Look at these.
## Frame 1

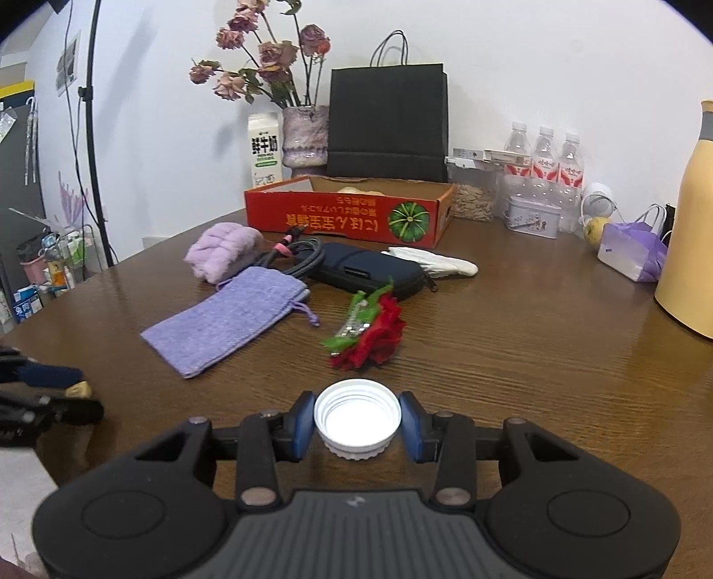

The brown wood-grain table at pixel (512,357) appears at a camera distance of 238 mm.
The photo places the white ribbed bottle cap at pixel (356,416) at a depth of 130 mm.
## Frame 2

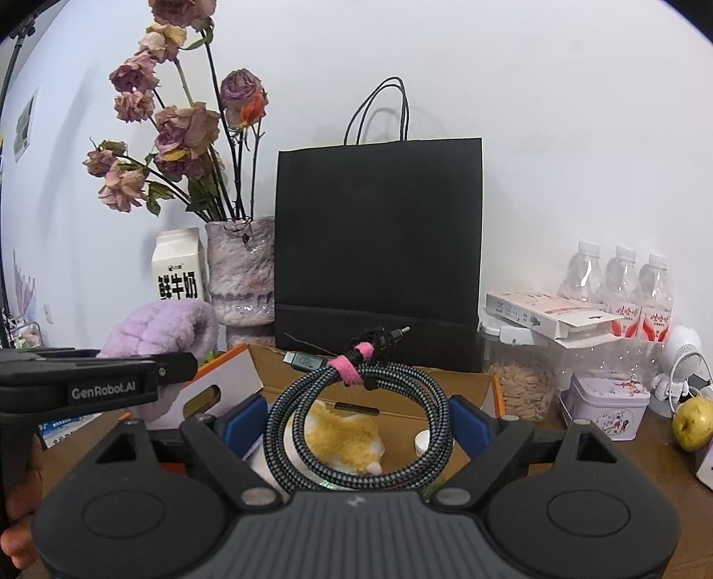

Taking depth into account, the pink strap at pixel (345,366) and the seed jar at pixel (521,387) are 282 mm apart.
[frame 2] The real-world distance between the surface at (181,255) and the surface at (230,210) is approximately 95 mm.
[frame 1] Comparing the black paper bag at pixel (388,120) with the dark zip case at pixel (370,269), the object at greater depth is the black paper bag.
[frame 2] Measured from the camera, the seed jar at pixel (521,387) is 353 mm away.
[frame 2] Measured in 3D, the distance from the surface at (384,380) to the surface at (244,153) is 499 mm.
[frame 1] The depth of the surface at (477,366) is 229 mm.
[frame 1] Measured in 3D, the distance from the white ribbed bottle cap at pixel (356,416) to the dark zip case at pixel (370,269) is 200 mm.
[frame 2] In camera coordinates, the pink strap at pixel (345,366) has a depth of 161 mm.
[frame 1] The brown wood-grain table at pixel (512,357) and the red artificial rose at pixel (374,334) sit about 118 mm from each other.
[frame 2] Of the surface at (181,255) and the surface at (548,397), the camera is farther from the surface at (181,255).
